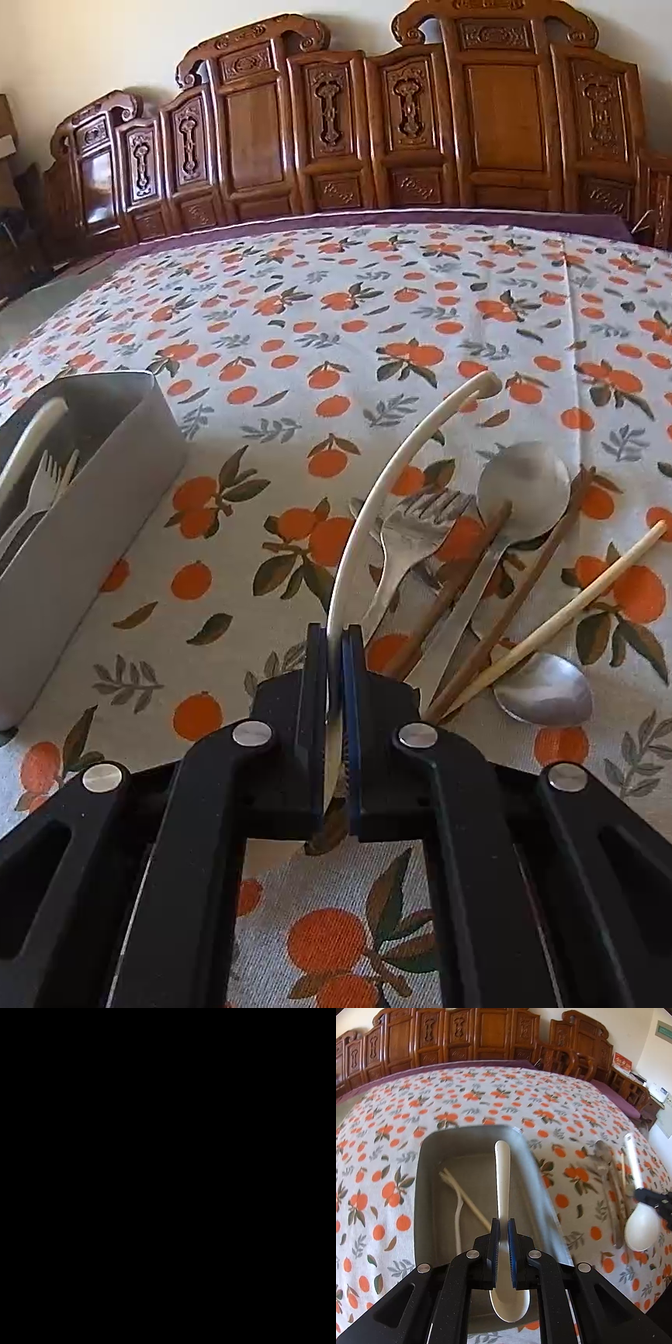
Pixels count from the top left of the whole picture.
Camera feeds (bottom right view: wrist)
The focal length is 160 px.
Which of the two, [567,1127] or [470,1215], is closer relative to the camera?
[470,1215]

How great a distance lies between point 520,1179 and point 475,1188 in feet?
0.192

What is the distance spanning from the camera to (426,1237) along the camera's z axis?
0.420ft

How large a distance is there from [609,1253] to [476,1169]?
218 mm

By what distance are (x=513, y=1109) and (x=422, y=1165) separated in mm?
237

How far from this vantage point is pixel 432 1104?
31.1 centimetres

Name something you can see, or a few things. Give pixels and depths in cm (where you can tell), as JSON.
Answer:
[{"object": "white fork", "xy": [458, 1214], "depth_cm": 17.3}, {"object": "white spoon", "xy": [502, 1173]}]

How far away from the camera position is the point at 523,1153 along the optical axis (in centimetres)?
18.9

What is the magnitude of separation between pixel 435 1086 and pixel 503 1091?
0.198 meters

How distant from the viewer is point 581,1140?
289 millimetres

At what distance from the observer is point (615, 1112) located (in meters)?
0.445

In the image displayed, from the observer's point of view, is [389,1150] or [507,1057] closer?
[389,1150]

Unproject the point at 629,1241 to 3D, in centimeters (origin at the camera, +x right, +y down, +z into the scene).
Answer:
(17.3, 8.7, 15.4)

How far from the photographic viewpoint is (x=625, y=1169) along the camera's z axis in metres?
0.263

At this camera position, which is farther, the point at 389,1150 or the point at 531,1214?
the point at 389,1150

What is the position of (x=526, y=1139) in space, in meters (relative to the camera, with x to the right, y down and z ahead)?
(0.039, -0.063, 0.266)

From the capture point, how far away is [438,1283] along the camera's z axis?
6.1 cm

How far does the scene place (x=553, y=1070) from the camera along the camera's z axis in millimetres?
766
